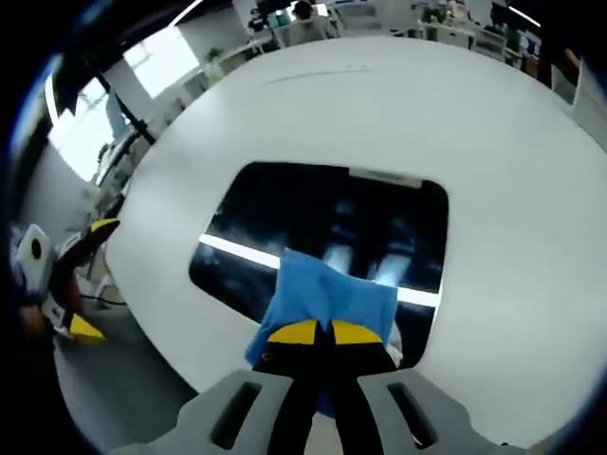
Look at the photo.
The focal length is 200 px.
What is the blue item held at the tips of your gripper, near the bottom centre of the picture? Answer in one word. Cloth
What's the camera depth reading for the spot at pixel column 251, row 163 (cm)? The depth is 22.9 cm.
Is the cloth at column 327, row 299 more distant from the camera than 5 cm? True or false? True
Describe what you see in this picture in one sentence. My gripper with yellow-and-black fingertips is holding a blue cloth against a shiny dark panel on a white table, with another gripper at the left and an office in the background.
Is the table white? Yes, it is white.
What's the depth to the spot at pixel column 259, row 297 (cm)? It's 14.9 cm away.
